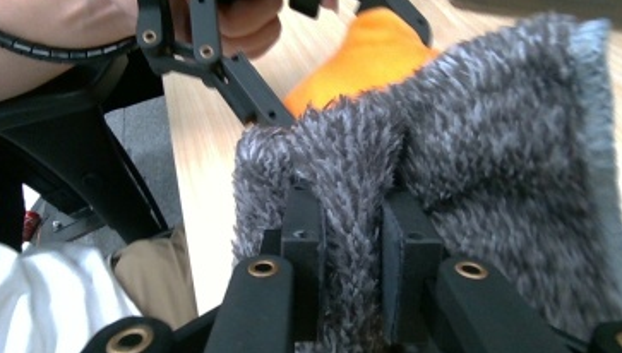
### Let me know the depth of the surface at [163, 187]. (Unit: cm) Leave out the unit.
130.0

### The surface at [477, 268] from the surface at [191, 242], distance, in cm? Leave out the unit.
21.3

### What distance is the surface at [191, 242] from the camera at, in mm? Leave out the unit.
249

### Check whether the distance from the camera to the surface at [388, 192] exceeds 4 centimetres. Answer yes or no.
yes

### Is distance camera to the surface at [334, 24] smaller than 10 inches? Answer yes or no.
no

